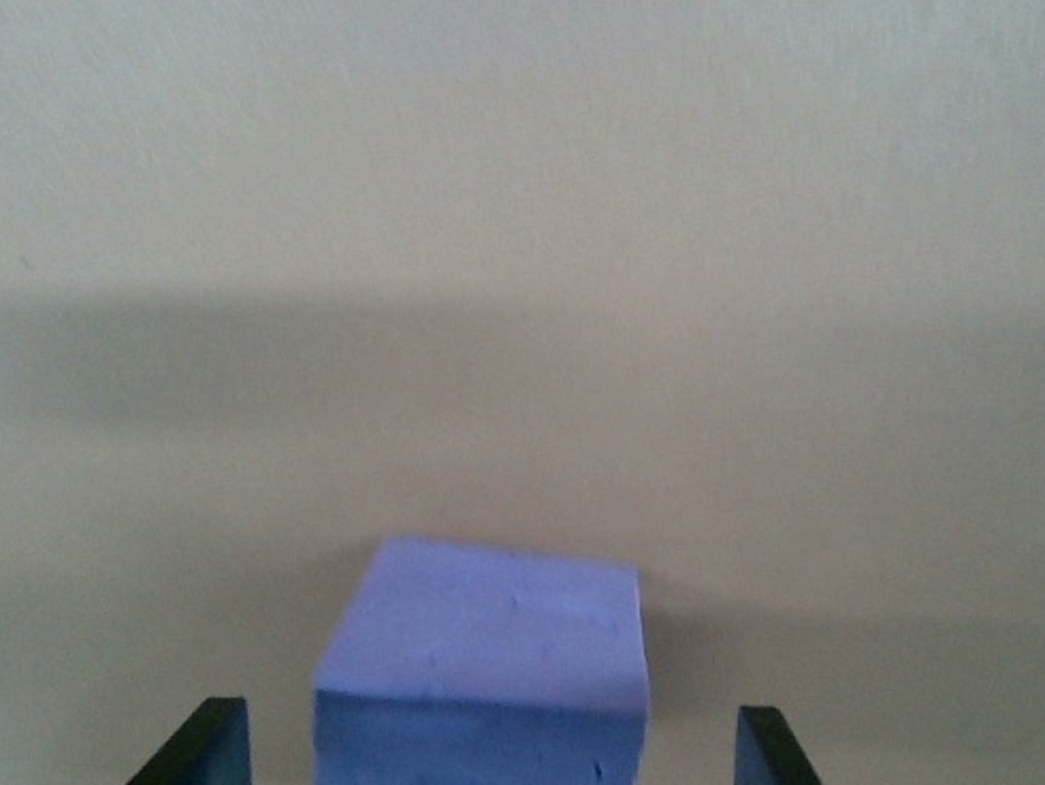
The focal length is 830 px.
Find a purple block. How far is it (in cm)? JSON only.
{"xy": [485, 675], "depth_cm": 15.2}
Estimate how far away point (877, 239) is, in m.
0.17
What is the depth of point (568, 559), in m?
0.20
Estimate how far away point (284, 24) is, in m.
0.17
